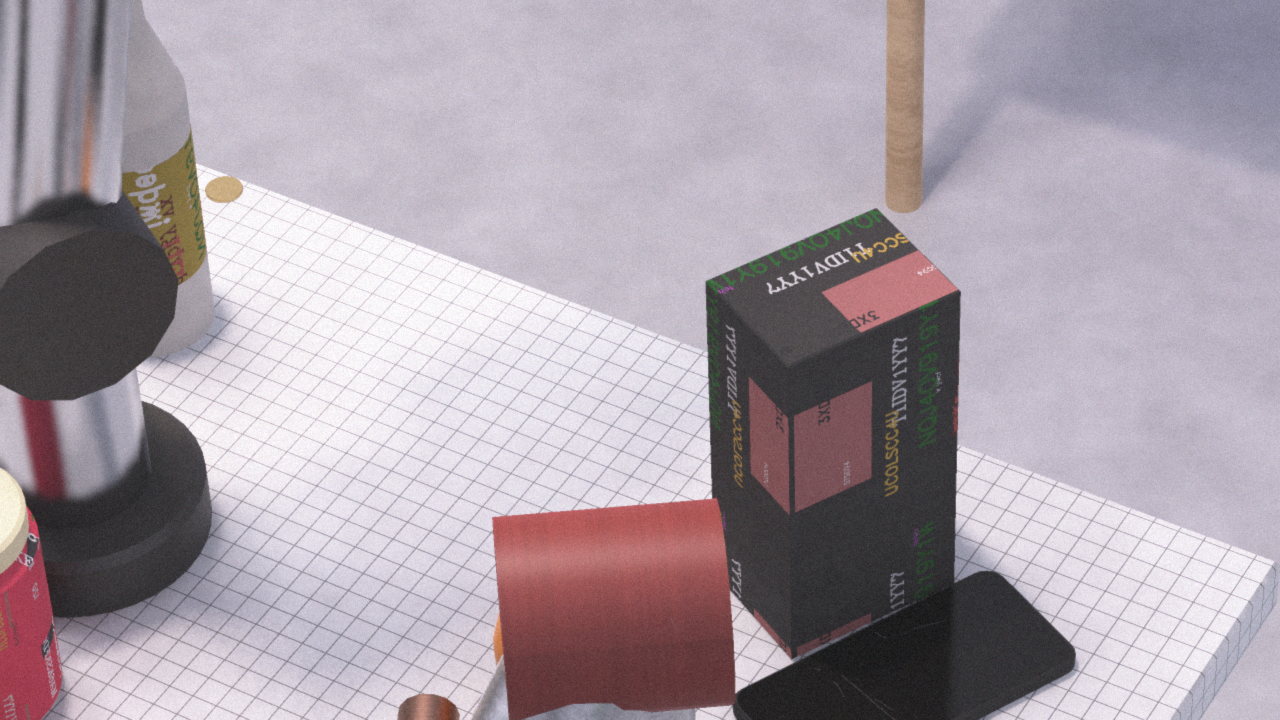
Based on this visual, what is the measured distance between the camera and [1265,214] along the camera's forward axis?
3308 millimetres

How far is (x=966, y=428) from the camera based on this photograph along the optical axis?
3148 mm

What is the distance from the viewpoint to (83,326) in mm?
1872

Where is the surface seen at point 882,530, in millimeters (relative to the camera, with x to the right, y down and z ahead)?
(105, 74, 1921)

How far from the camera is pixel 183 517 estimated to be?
197.2 cm

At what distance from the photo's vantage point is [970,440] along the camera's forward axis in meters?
3.138

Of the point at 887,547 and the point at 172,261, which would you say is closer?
the point at 887,547

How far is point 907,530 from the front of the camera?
1930 mm

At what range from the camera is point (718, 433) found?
1.915 m

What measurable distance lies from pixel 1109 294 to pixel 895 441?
1.381 meters

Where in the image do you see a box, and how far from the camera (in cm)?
(834,429), 186.2 cm

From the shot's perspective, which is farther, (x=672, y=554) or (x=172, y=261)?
(x=172, y=261)

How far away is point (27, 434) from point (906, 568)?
0.389 metres

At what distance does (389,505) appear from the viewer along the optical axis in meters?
2.020

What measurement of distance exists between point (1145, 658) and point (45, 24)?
553mm

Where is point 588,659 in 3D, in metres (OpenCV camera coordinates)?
(-0.017, 0.100, 1.473)

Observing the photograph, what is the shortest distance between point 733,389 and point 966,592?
0.516 feet

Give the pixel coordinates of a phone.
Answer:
[922,662]

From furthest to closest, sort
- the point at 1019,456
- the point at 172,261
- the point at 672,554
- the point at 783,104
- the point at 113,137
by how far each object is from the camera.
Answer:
the point at 783,104 > the point at 1019,456 > the point at 172,261 > the point at 113,137 > the point at 672,554
